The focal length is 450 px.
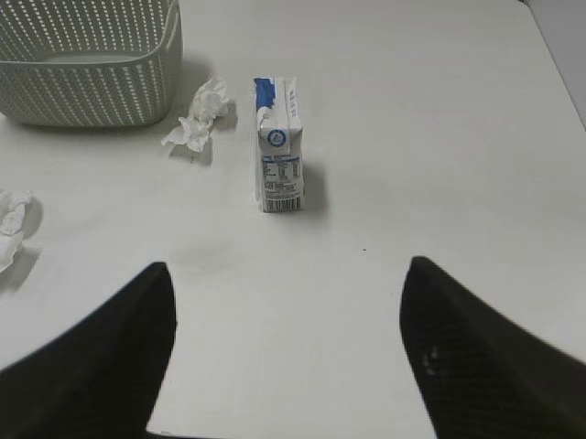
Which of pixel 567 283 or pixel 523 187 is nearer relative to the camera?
pixel 567 283

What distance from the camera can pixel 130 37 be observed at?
0.524 metres

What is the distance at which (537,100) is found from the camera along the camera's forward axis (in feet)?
1.625

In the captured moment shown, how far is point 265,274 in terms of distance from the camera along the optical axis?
1.136ft

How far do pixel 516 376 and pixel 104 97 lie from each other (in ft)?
1.300

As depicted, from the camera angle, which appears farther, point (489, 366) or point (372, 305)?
point (372, 305)

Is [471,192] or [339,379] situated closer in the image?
[339,379]

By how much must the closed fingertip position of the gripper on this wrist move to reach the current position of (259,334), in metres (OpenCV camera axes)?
(-0.024, 0.067, 0.194)

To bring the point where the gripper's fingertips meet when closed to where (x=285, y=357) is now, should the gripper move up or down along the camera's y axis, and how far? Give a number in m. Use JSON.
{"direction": "down", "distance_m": 0.079}

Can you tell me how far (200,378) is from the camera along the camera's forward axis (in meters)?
0.295

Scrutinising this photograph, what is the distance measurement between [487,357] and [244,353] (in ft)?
0.827

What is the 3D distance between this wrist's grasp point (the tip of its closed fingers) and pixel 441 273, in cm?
4.0

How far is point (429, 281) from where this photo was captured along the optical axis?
0.103 m

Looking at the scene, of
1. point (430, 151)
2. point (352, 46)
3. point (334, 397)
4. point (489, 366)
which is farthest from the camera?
point (352, 46)

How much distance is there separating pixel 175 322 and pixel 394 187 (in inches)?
12.38

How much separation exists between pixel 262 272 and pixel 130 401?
0.257m

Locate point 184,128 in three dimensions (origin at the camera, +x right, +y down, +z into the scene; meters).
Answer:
(-0.106, -0.072, 0.433)

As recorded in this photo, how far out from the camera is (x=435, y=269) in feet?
0.363

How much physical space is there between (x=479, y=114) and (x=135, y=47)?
39.6 centimetres

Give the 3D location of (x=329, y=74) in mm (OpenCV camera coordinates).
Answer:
(40, -149, 522)

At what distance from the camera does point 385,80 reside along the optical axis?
20.34 inches

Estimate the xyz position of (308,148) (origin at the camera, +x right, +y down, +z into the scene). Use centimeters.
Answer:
(1.3, -5.3, 44.0)

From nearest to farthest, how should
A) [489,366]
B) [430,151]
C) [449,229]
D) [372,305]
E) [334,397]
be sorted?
[489,366], [334,397], [372,305], [449,229], [430,151]

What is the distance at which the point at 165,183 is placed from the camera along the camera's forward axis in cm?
40.7

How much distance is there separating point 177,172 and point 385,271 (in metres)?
0.208

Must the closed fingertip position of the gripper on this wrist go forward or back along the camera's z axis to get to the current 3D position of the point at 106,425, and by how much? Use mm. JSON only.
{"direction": "back", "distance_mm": 41}

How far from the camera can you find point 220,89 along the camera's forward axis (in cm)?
45.4
